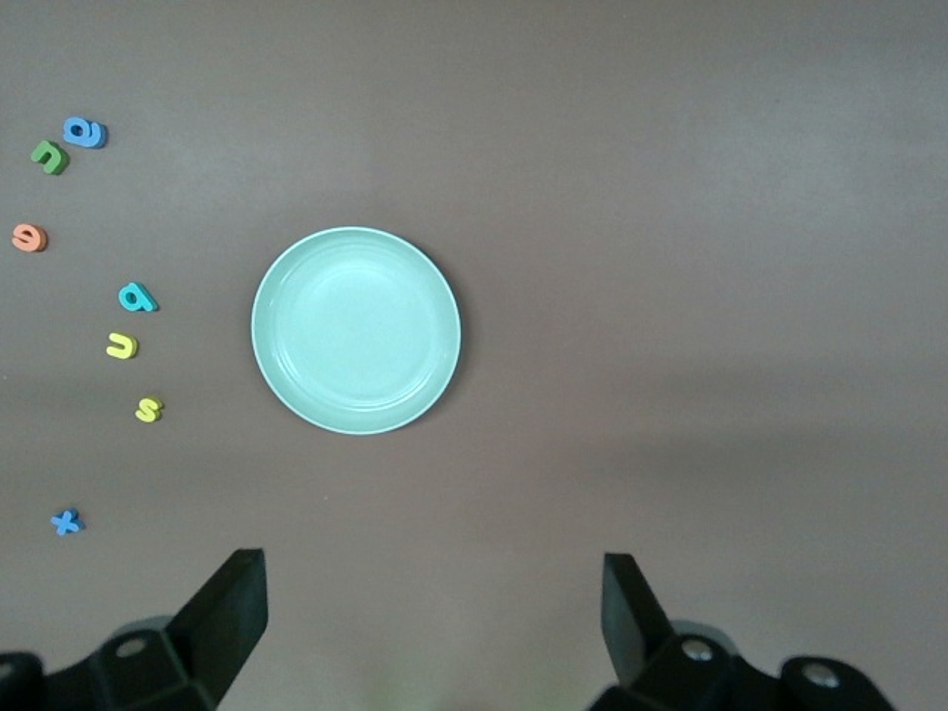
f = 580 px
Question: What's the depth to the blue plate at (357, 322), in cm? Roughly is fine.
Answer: Its depth is about 56 cm.

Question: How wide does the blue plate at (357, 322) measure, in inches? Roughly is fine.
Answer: About 8 in.

